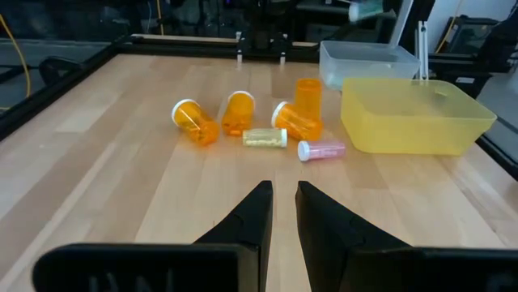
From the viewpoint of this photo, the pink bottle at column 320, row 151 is 0.36 metres away.
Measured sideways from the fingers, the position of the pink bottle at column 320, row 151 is 0.07 metres right.
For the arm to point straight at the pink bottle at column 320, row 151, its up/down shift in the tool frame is 0.07 metres down.
